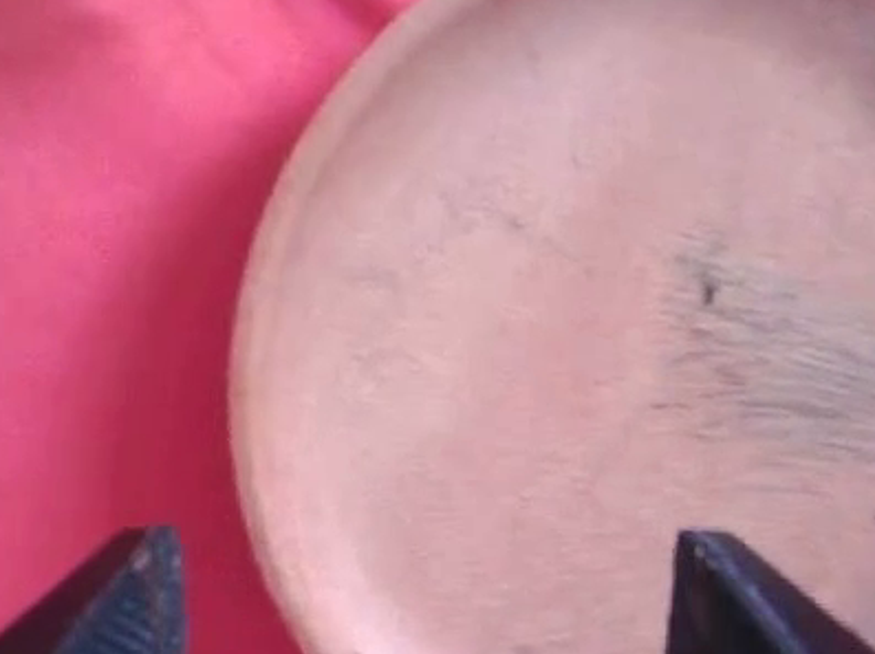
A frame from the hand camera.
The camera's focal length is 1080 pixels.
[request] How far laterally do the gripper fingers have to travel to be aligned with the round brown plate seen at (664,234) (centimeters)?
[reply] 3.9 cm right
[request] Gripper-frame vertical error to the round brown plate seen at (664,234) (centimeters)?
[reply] 2.1 cm up
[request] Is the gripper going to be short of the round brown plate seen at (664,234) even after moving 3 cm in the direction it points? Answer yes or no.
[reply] yes
